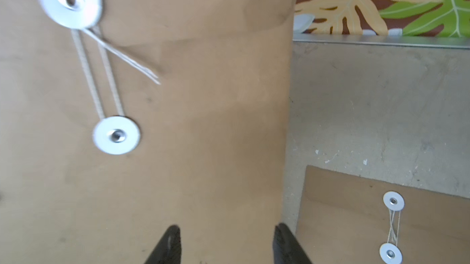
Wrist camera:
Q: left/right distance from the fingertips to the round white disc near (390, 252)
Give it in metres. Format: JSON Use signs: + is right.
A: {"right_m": 0.215}
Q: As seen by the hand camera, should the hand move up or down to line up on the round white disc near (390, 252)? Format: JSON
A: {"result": "down"}
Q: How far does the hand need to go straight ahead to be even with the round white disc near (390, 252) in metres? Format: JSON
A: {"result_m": 0.125}
